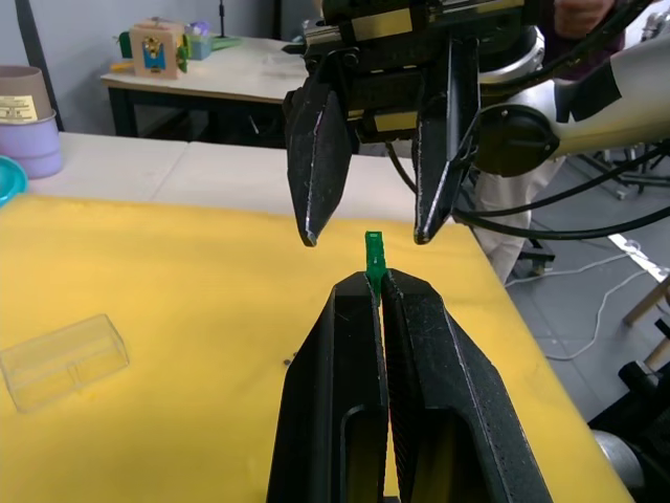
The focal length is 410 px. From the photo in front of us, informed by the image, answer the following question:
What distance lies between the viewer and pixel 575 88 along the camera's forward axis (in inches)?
10.93

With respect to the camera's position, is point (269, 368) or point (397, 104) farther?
point (269, 368)

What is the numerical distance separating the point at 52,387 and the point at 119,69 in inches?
46.11

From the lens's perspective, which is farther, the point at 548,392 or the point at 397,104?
the point at 548,392

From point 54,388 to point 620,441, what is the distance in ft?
1.71

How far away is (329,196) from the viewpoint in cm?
12.9

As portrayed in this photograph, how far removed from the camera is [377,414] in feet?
0.19

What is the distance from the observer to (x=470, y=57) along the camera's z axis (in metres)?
0.12

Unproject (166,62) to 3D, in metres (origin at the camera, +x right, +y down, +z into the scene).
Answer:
(-0.465, -0.523, 1.128)

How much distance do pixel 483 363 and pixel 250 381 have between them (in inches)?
8.95

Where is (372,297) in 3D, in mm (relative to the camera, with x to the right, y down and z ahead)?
(7, 9, 80)

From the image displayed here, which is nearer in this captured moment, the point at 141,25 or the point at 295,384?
the point at 295,384

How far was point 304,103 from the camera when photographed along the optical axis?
13.9 cm

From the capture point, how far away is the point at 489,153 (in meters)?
0.29

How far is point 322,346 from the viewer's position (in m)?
0.07

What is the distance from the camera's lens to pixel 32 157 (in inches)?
19.72

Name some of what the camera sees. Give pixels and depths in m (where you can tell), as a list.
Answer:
- clear cover (62, 357)
- green fuse (374, 252): 0.098 m
